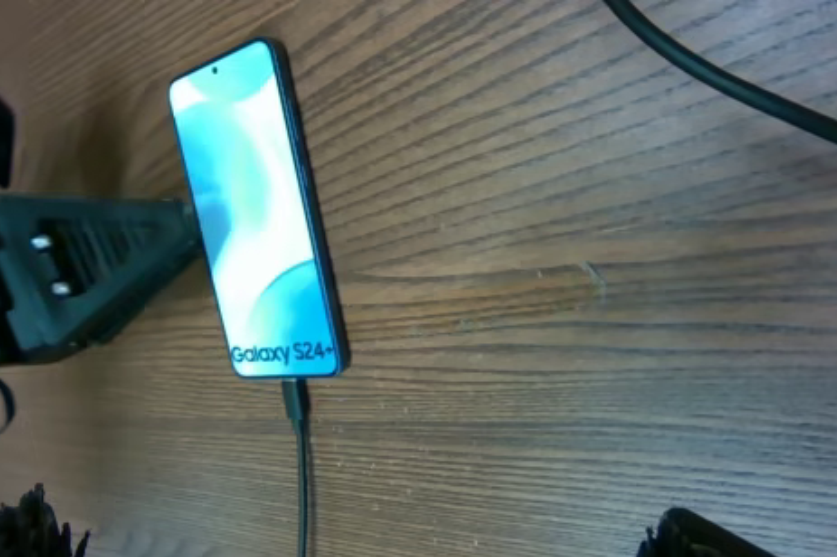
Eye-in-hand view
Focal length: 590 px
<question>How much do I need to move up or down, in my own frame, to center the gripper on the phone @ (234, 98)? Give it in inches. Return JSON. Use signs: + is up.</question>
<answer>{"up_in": 2.1}</answer>
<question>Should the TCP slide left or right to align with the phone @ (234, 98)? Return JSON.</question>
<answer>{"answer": "left"}</answer>
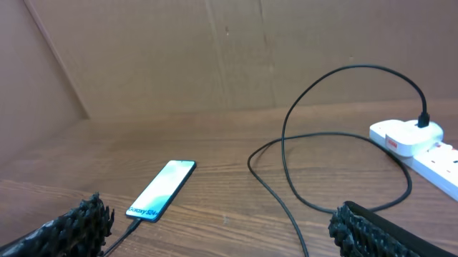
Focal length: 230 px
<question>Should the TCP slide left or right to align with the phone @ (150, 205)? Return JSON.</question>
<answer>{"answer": "left"}</answer>
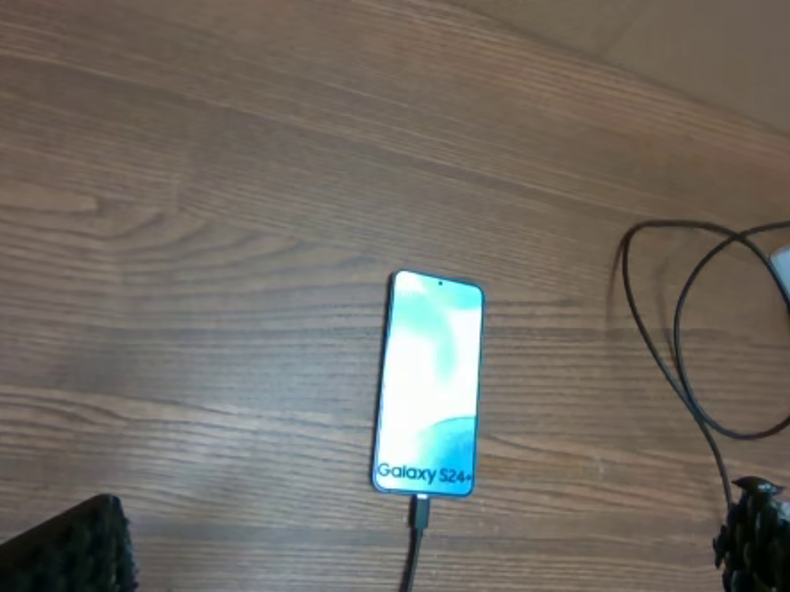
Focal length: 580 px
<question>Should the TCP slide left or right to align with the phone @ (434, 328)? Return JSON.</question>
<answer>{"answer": "right"}</answer>
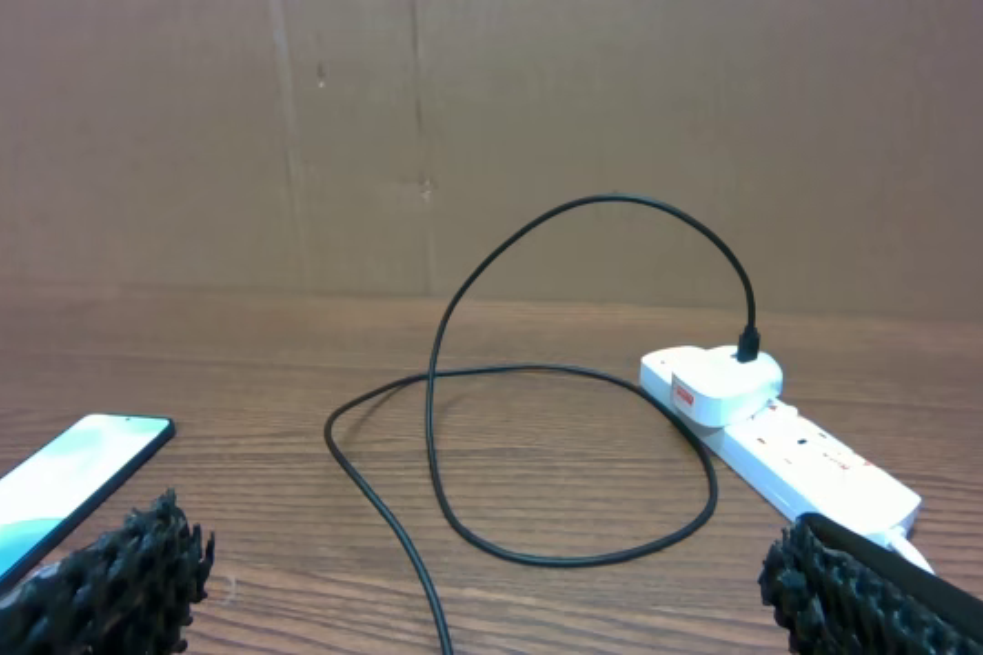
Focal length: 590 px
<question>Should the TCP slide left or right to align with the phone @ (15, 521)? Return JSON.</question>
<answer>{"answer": "left"}</answer>
